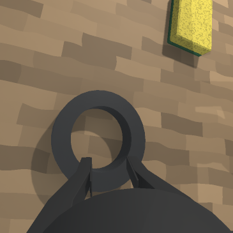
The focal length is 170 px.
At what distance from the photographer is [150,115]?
262 mm

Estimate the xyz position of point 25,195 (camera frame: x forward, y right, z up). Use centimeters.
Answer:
(18.2, -10.0, -8.5)

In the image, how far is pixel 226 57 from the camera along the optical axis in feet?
1.163

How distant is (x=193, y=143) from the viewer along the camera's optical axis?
29.0 cm

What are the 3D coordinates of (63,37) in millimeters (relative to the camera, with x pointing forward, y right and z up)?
(215, -75, 110)

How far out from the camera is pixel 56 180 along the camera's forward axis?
0.197 metres

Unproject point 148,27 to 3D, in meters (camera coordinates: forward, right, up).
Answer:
(0.282, 0.054, 0.153)

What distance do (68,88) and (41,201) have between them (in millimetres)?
135

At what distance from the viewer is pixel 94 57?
23.3 cm

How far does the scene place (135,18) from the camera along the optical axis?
273 millimetres

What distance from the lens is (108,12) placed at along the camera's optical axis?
0.824 ft

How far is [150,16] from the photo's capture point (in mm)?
287

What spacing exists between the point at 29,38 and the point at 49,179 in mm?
178

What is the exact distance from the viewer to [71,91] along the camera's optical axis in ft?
0.701
